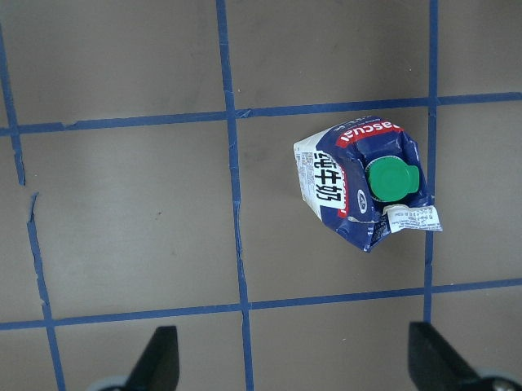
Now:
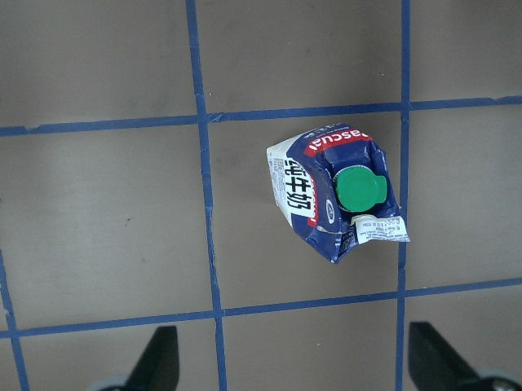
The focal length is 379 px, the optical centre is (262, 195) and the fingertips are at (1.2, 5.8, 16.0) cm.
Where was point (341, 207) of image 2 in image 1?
[373, 197]
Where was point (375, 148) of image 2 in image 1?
[407, 139]
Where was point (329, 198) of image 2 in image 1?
[362, 188]
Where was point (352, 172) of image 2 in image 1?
[384, 162]
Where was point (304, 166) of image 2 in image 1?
[335, 158]
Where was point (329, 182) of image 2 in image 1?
[361, 172]
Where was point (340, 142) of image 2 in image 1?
[372, 134]
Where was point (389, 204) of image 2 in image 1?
[421, 194]
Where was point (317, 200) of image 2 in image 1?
[348, 191]
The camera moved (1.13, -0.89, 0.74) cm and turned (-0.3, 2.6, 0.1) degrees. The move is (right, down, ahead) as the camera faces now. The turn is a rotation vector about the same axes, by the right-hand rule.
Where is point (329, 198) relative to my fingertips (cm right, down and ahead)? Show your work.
Same point in image 1: (362, 188)
Lens distortion: small, but there's too little parallax to triangulate reliably
Estimated depth ≈ 26.7 cm
Right of the camera = (x - centre x) × depth / focal length = (329 - 262) × 26.7 / 379 = 4.7 cm
Down from the camera = (y - centre y) × depth / focal length = (198 - 195) × 26.7 / 379 = 0.2 cm
From the fingertips = (right, down, depth) - fingertips = (4.7, 0.2, 26.7) - (1.2, 5.8, 16.0) = (3.5, -5.6, 10.7) cm
Between the fingers? no
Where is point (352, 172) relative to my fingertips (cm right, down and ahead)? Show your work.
Same point in image 1: (384, 162)
Lens distortion: small
Corrected for the turn = (384, 162) rotated by (0.3, -2.6, -0.1) degrees = (365, 160)
Disparity in x = 365 - 352 = 13 px
Pixels from centre = 365 - 262 = 103 px
Depth = (focal length × move right - pixels from centre × move ahead) / disparity = (379 × 1.13 - 103 × 0.74) / 13 = (428.27 - 76.22) / 13 = 352.05 / 13 = 27.1 cm
Right of the camera = (x - centre x) × depth / focal length = (352 - 262) × 27.1 / 379 = 6.4 cm
Down from the camera = (y - centre y) × depth / focal length = (172 - 195) × 27.1 / 379 = -1.6 cm
From the fingertips = (right, down, depth) - fingertips = (6.4, -1.6, 27.1) - (1.2, 5.8, 16.0) = (5.2, -7.4, 11.1) cm
Between the fingers? no
